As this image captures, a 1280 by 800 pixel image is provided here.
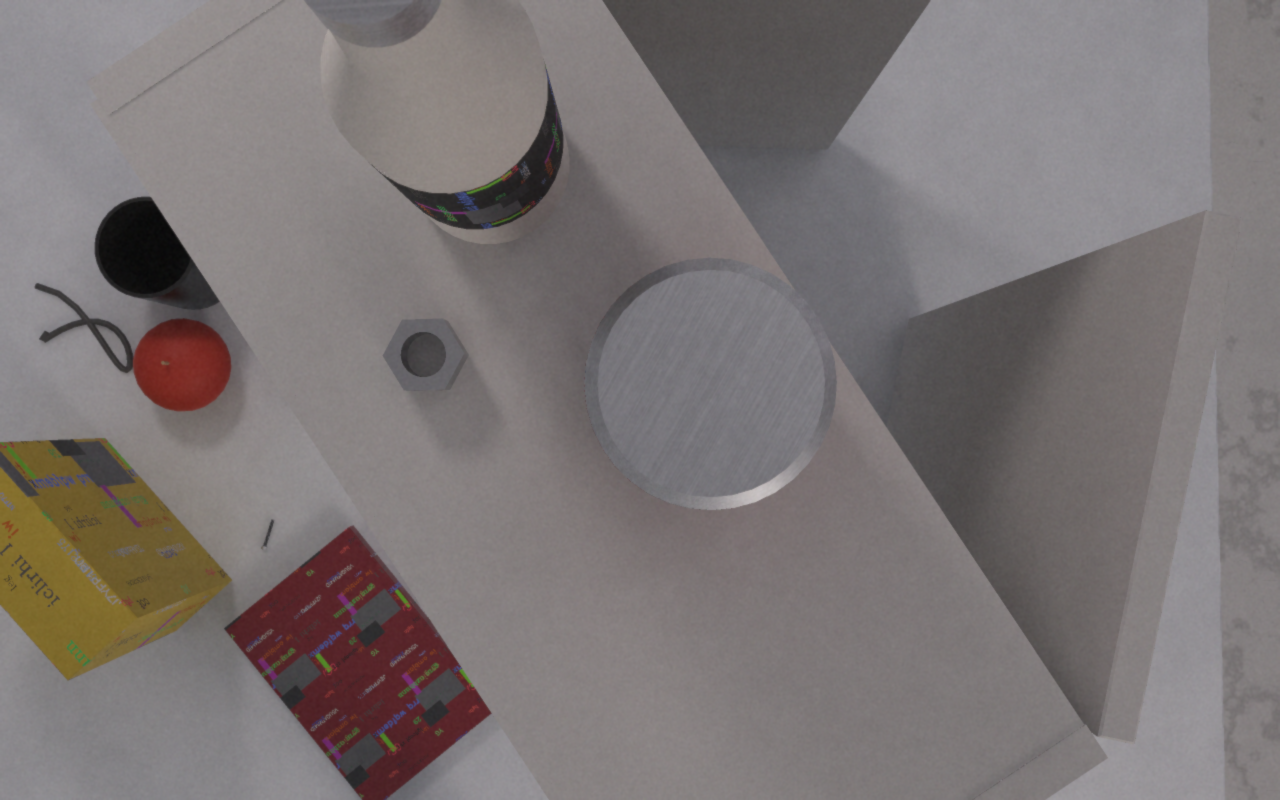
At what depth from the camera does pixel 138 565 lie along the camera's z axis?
0.935 m

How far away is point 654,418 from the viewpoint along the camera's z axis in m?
0.393

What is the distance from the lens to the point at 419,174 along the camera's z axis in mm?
364

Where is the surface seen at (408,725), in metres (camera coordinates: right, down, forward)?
(-0.180, 0.252, 1.053)

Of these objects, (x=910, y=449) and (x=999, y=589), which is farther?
(x=910, y=449)

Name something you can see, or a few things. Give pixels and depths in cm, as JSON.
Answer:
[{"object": "nut", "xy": [402, 346], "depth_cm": 49.1}]

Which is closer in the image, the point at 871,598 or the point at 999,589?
the point at 871,598

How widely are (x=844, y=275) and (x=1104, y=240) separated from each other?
0.207 m

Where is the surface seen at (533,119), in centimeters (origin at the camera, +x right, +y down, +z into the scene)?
(-2.9, -7.7, 37.2)

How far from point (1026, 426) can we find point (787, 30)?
0.253 meters

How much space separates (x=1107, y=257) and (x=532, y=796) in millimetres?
663

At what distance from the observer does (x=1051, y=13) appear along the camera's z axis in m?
1.075

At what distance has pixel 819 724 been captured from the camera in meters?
0.502

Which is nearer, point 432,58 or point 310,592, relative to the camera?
point 432,58

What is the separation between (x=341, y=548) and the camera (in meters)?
1.055

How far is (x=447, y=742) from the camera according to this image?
1053 millimetres

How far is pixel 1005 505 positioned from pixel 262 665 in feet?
2.038

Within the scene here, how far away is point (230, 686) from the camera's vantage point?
1.070 meters
